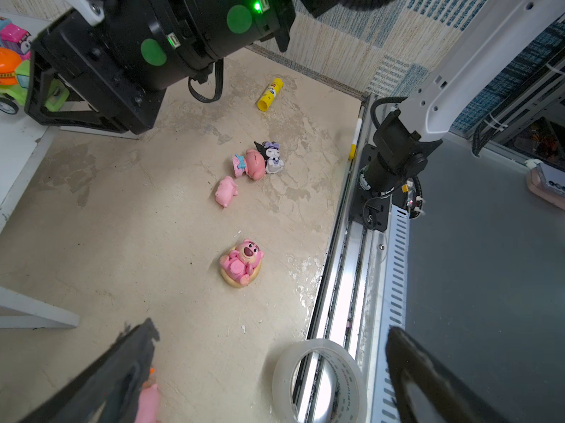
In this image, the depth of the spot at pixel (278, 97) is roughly 56.0 centimeters.
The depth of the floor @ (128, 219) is 34.0 centimeters.
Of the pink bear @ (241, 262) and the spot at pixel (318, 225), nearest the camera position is the pink bear @ (241, 262).
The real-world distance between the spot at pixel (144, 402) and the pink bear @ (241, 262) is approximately 16.7 centimeters.
